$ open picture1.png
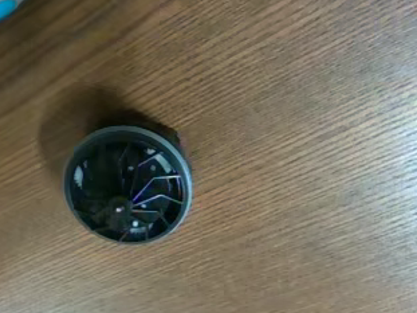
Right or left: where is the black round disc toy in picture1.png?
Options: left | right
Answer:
left
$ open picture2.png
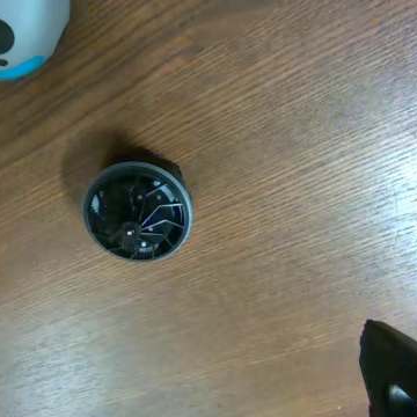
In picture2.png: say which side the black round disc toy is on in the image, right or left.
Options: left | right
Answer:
left
